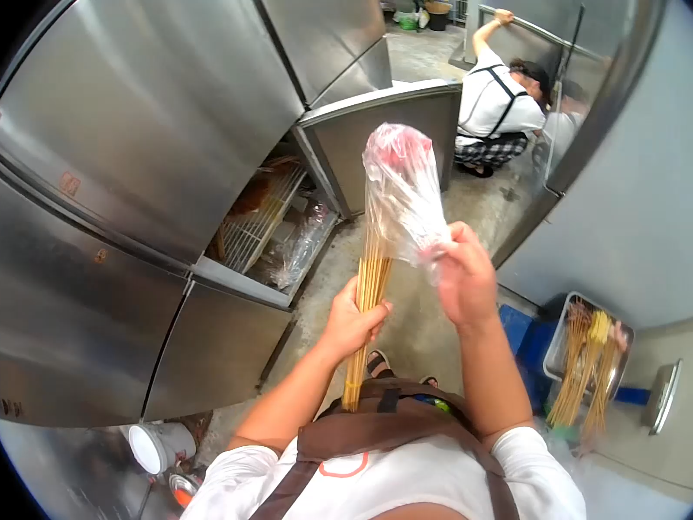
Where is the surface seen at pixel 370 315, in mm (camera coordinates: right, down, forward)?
(30, 71, 339)

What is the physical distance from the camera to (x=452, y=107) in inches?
31.05

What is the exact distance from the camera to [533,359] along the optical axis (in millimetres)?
1000

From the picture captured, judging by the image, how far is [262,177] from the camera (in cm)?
109.8

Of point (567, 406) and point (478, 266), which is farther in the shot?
point (567, 406)

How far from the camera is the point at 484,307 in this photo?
24.9cm

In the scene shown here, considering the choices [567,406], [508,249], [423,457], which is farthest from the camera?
[508,249]

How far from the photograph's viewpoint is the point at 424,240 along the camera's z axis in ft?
0.879

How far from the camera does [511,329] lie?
1062mm

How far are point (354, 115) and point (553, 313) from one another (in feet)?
4.326

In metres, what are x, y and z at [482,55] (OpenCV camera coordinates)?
(0.690, -1.089, 0.966)

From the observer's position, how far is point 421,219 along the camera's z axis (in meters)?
0.273

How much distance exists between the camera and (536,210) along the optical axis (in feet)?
1.849

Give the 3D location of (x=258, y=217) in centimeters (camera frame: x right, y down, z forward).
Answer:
(-36.7, -17.5, 106.5)

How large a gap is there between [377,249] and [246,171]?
1.066 meters

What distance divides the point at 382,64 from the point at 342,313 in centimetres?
111.5

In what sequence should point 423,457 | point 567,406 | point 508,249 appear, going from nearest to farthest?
point 423,457, point 567,406, point 508,249

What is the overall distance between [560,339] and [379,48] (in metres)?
1.304

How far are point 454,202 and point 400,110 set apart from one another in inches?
33.05

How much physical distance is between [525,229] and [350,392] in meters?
0.678

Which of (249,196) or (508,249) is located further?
(249,196)

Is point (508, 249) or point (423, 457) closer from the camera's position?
point (423, 457)

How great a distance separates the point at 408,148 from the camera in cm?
28.0
